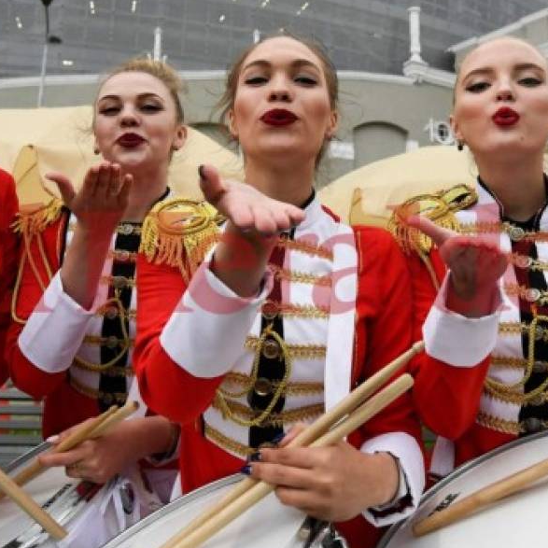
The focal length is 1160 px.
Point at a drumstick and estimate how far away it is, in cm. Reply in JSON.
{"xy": [298, 442], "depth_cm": 127.6}
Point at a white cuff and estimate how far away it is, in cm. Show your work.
Pixel: (210, 325)
Opposite edges: (181, 367), (267, 270)
Span in the image = √((267 - 181)² + (367 - 270)²) = 130 px
Physical span ≈ 14.9 cm
Depth = focal length × physical span / span in the image = 1160 × 14.9 / 130 = 133.0 cm
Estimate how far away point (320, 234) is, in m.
1.591
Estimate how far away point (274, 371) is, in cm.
148.1
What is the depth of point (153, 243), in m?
1.576
